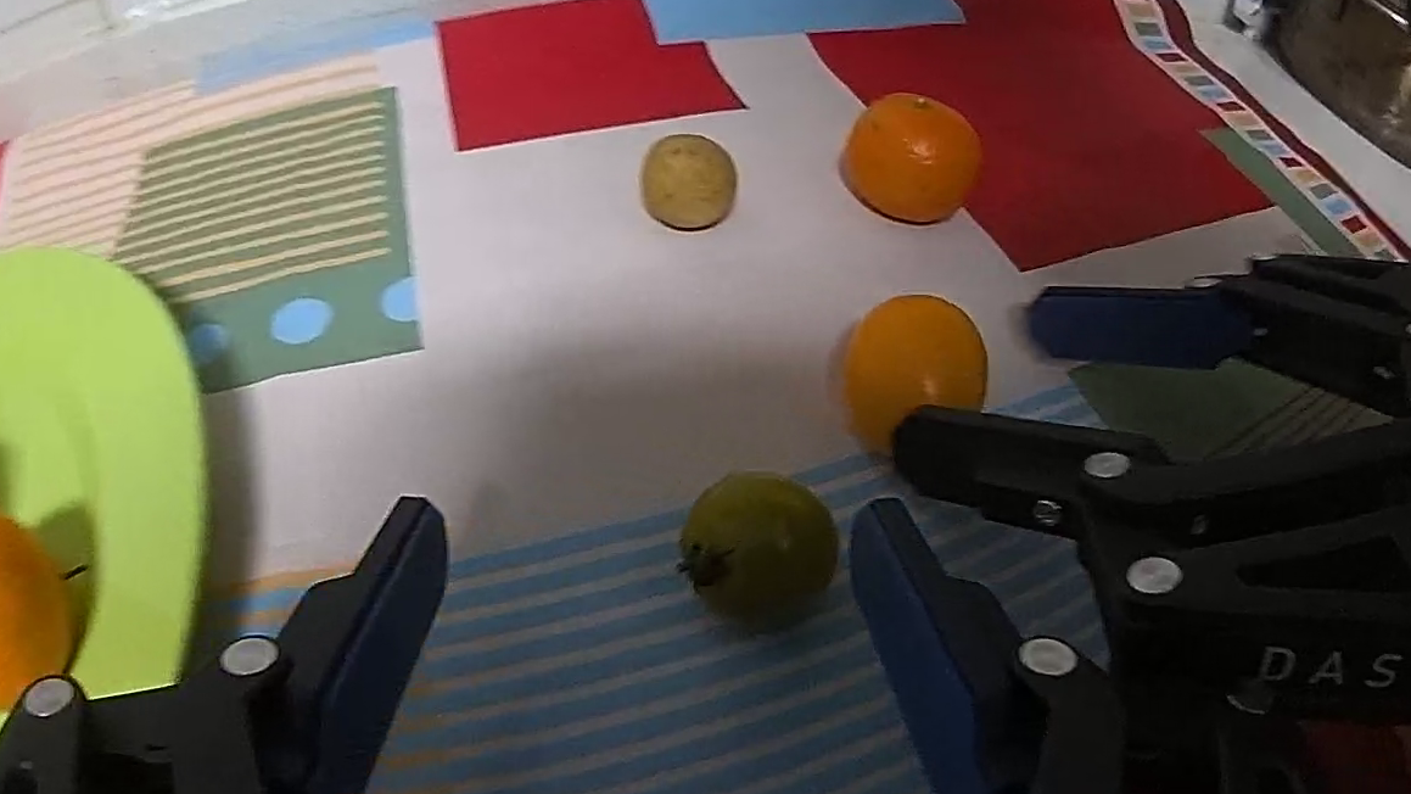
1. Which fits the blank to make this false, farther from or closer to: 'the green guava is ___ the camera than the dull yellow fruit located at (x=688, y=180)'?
farther from
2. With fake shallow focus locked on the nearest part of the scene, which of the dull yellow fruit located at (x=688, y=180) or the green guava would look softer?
the dull yellow fruit
